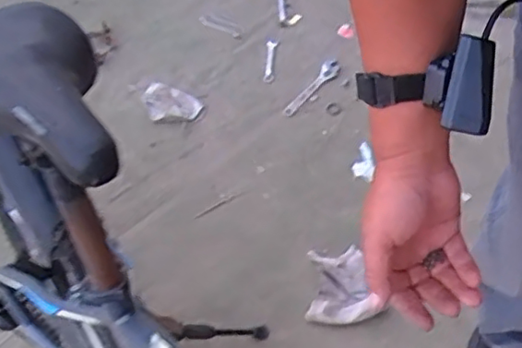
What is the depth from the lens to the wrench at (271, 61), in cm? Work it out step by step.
Opposite edges: (272, 39), (267, 83)
True size across the line of sight ≈ 10.8 cm
Size in pixels = √((272 - 267)² + (83 - 39)²) = 44 px
Focal length ≈ 610 px
Distance from the camera = focal length · true size / size in pixels = 610 · 10.8 / 44 = 149.7 cm
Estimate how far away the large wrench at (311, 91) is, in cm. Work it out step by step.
Opposite edges: (283, 111), (339, 63)
True size across the line of sight ≈ 17.4 cm
Size in pixels = √((339 - 283)² + (111 - 63)²) = 74 px
Distance from the camera = focal length · true size / size in pixels = 610 · 17.4 / 74 = 143.4 cm
